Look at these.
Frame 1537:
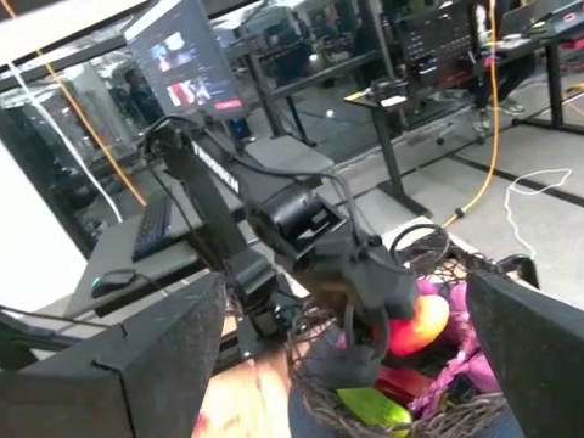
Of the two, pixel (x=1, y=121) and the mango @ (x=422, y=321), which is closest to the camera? the mango @ (x=422, y=321)
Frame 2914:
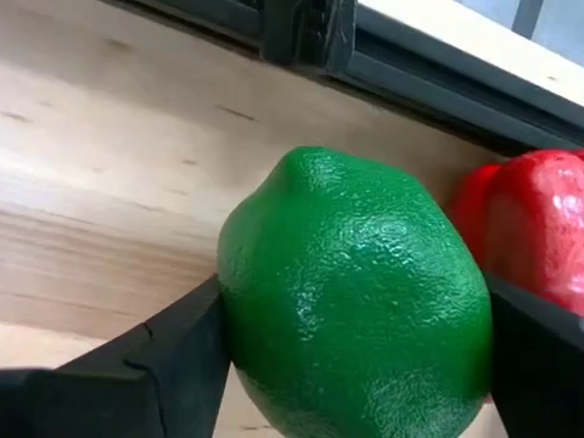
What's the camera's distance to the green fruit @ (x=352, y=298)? 7.1 centimeters
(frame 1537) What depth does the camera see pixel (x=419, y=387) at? 45.8 centimeters
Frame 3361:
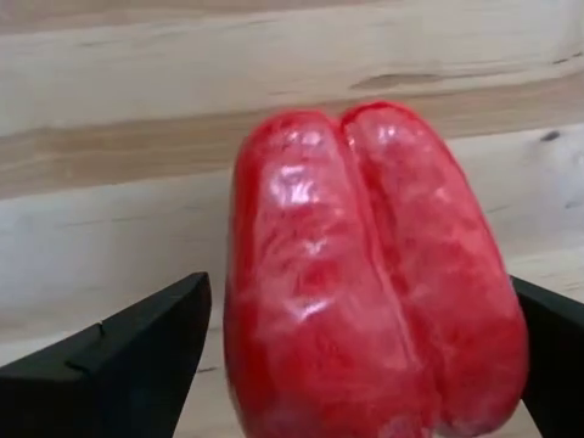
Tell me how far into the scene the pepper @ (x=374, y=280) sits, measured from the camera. 7.5 centimeters
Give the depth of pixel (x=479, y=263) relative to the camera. 7.6 centimeters
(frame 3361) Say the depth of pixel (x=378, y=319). 7.2 centimeters
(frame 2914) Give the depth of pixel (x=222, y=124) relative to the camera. 12.6 centimeters
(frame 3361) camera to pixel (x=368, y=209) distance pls 8.1 centimeters
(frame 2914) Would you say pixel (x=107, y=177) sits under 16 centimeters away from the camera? yep
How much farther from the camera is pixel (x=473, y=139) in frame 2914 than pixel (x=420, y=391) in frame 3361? 7.4 centimeters
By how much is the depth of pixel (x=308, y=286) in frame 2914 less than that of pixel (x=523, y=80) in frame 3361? 5.6 centimeters
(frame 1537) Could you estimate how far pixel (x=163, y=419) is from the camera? 7.3 centimeters
